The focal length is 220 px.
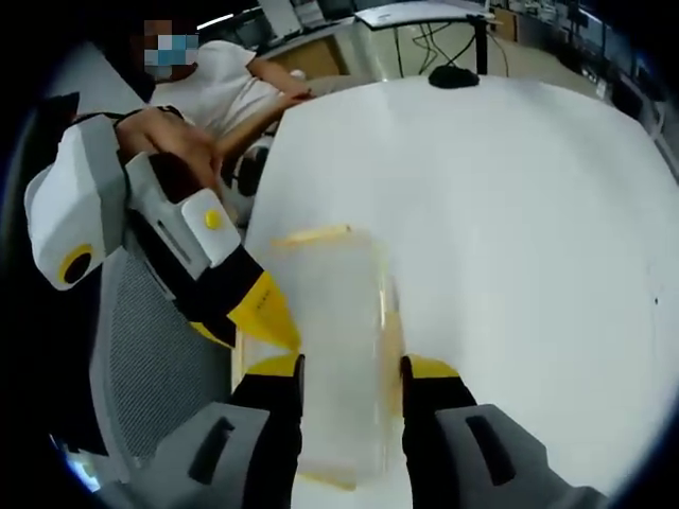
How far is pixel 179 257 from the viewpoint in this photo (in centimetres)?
7.8

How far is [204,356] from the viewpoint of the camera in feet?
0.728

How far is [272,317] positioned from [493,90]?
48.2cm

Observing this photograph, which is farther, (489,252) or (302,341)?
(302,341)

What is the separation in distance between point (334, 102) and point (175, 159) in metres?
0.386

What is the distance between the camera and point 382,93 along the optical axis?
0.329 metres

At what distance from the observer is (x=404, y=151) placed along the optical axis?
0.835ft

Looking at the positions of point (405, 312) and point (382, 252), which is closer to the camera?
point (405, 312)

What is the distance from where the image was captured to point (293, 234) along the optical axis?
0.257 m

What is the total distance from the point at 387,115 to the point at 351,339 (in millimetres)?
318

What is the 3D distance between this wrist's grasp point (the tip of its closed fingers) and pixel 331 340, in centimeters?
7.7

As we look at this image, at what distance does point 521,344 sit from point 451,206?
5.94 inches

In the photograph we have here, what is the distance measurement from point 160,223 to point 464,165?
27.8cm

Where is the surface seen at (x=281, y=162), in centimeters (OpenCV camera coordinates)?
(-10.6, -15.0, 32.4)

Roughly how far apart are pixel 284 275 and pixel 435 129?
271 millimetres

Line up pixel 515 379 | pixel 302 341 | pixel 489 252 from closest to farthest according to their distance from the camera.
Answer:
pixel 515 379 < pixel 489 252 < pixel 302 341

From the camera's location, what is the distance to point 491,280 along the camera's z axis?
171 millimetres

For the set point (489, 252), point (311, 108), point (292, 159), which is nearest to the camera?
point (489, 252)

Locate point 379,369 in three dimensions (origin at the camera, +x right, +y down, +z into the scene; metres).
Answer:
(0.026, 0.096, 0.174)

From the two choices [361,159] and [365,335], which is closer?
[365,335]

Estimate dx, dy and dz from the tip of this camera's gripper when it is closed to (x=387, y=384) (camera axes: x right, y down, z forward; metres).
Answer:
(0.022, 0.053, 0.039)

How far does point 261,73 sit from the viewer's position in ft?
1.837

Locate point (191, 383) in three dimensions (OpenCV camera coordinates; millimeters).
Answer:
(-195, 157, 195)

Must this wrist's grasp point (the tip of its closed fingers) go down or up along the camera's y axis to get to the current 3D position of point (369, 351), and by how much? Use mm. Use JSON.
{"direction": "down", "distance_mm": 27}

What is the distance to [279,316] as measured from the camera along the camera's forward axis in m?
0.105

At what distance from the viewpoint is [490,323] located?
158mm

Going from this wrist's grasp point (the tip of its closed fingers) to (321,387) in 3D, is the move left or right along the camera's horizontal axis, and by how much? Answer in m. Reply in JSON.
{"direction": "left", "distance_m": 0.036}
